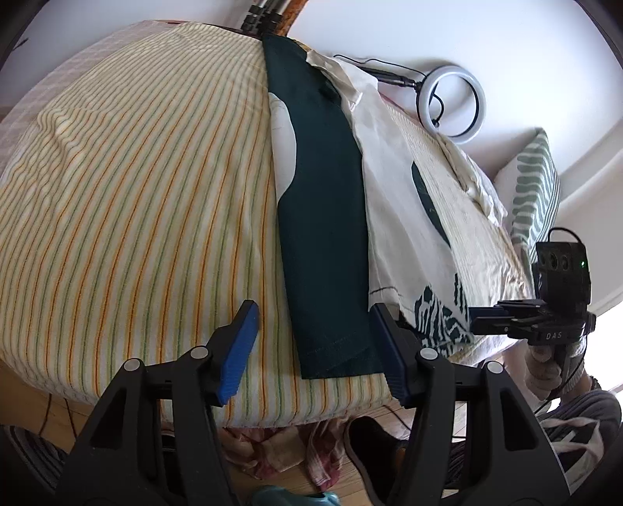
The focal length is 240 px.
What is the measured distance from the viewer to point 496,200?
0.486m

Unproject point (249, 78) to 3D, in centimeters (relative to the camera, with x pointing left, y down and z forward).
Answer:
(7.3, -20.7, 23.6)

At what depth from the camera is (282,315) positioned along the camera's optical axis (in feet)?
0.440

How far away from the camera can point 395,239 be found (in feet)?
0.661

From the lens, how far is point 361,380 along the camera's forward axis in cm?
13.7

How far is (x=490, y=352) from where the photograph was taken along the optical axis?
23.2 centimetres

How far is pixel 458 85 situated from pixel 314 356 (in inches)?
29.47

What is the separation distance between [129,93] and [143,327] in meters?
0.219

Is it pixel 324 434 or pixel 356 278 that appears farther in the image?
pixel 324 434

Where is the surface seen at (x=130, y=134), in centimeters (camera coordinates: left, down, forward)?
(14.2, -8.9, 13.5)

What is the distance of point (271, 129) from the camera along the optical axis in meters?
0.205

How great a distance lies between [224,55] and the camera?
24.4 centimetres

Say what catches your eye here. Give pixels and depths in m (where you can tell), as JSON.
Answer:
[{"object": "patterned pillow", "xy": [533, 195]}, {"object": "striped bed", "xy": [136, 195], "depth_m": 0.122}, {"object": "tripod", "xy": [264, 15]}, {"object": "ring light", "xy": [451, 104]}]

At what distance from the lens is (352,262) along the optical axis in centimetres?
17.3

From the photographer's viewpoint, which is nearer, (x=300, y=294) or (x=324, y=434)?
(x=300, y=294)

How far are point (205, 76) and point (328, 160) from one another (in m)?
0.178

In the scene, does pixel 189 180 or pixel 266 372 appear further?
pixel 189 180

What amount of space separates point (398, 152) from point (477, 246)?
20.4 cm
